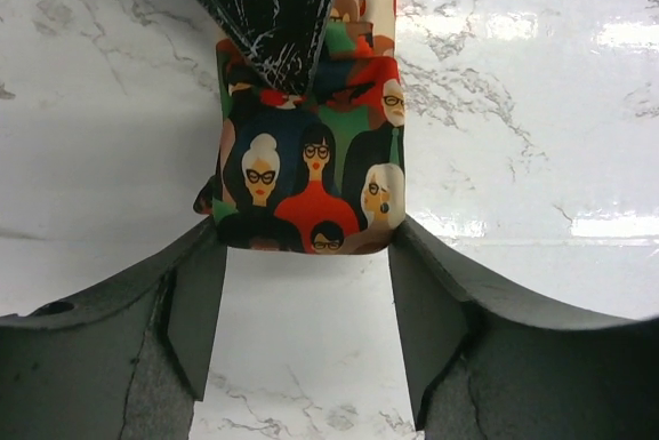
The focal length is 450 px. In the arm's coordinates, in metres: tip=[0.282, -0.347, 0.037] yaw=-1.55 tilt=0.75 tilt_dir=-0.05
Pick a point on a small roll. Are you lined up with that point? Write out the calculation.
Small roll: pixel (307, 183)
Where the gripper would land if lowered vertically: (306, 223)
Offset right in the picture ≈ -0.001 m
Offset up in the picture ≈ 0.017 m
Picture right, in the arm's axes = (cos(yaw), sin(yaw)) = (cos(-1.55), sin(-1.55)) = (0.021, -1.000)
Picture up, in the arm's axes = (-sin(yaw), cos(yaw)) = (1.000, 0.021)
Move = offset right * picture right + offset up * picture up = -0.001 * (0.021, -1.000) + 0.017 * (1.000, 0.021) = (0.017, 0.001) m
Goal = tip + move = (0.282, -0.347) + (0.017, 0.001) = (0.299, -0.346) m
Distance to move = sqrt(0.017^2 + 0.001^2) = 0.017 m
Lined up (within 0.02 m)? 0.017 < 0.02, so yes
